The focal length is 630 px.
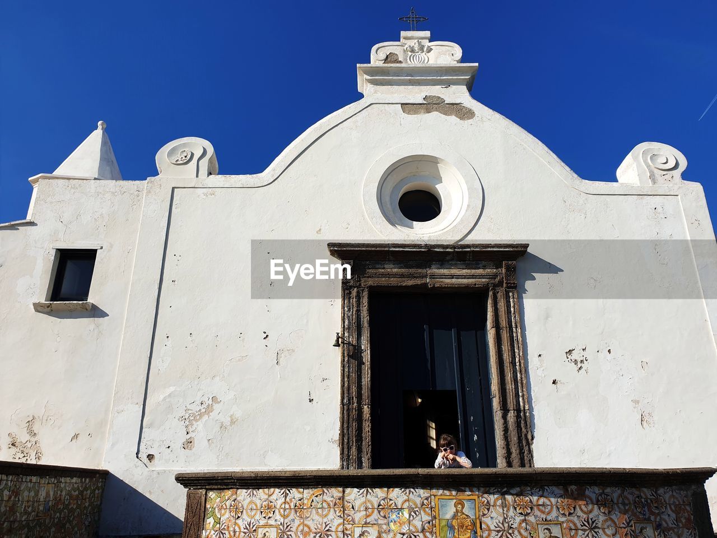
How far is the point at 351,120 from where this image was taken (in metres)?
9.34

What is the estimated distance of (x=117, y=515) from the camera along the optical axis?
23.4ft

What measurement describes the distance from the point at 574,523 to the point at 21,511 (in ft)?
15.8

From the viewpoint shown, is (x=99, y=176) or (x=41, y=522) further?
(x=99, y=176)

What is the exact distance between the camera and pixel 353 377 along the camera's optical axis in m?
7.68

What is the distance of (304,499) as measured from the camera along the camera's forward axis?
5.18 meters

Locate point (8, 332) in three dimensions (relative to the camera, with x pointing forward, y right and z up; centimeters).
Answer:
(814, -453, -82)

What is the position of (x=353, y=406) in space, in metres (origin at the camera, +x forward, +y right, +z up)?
(7.54, -0.06, -1.64)

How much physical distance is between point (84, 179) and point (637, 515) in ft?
26.4

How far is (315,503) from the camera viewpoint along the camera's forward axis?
5160mm

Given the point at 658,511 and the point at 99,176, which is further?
the point at 99,176

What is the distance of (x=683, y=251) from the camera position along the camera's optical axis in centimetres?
859

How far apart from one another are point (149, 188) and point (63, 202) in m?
1.24

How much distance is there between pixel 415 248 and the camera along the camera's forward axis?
8266 millimetres

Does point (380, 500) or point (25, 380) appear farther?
point (25, 380)

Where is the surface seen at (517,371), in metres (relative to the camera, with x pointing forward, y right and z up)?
(7.77, 1.96, -1.26)

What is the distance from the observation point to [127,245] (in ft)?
28.2

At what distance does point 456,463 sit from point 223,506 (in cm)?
252

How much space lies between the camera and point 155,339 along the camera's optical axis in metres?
8.00

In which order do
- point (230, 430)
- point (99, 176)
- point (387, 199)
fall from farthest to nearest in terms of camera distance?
point (99, 176)
point (387, 199)
point (230, 430)

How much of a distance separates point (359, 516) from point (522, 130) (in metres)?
6.33

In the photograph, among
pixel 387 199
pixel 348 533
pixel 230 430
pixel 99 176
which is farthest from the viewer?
pixel 99 176

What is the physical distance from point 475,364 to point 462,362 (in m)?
0.16
